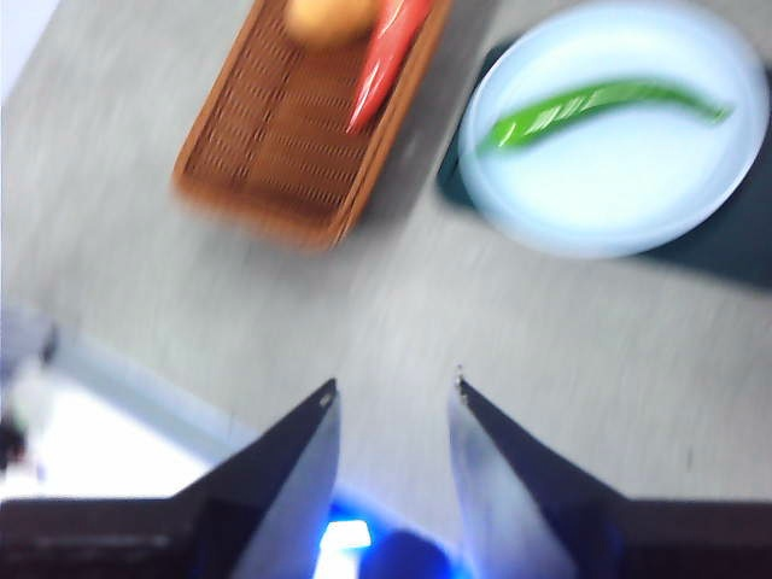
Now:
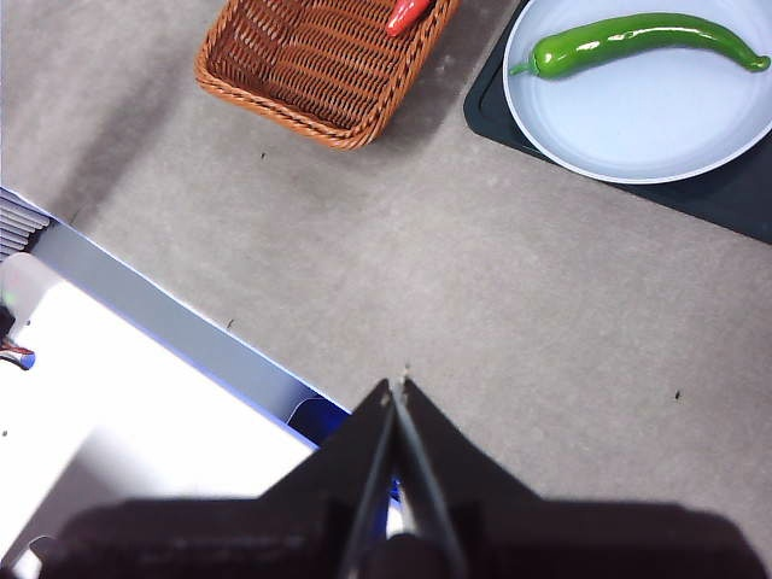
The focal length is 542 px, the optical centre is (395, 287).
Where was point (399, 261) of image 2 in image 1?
[389, 347]
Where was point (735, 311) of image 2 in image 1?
[736, 370]
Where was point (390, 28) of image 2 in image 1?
[354, 121]
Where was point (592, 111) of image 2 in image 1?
[561, 177]
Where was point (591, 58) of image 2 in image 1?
[552, 128]
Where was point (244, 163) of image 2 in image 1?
[230, 264]
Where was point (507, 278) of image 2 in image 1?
[498, 355]
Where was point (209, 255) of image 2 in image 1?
[204, 360]
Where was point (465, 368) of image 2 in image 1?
hidden
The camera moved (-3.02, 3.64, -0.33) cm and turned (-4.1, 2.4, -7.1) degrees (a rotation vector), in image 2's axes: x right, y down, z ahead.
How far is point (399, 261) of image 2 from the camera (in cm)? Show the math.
Match in image 1: (389, 347)
Lens distortion: small
Corrected for the turn = (389, 347) rotated by (4.1, -2.4, 7.1) degrees = (361, 306)
Disparity in y = 306 - 261 = 45 px
Pixels from centre = 306 - 287 = 19 px
Depth = (focal length * move down - pixels from centre * move ahead) / disparity = (542 * 3.64 - 19 * (-0.33)) / 45 = (1972.88 - (-6.27)) / 45 = 1979.15 / 45 = 44.0 cm
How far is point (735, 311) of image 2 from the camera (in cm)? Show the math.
Match in image 1: (736, 370)
Lens distortion: small
Corrected for the turn = (736, 370) rotated by (4.1, -2.4, 7.1) degrees = (692, 368)
Disparity in y = 368 - 311 = 57 px
Pixels from centre = 368 - 287 = 81 px
Depth = (focal length * move down - pixels from centre * move ahead) / disparity = (542 * 3.64 - 81 * (-0.33)) / 57 = (1972.88 - (-26.73)) / 57 = 1999.61 / 57 = 35.1 cm
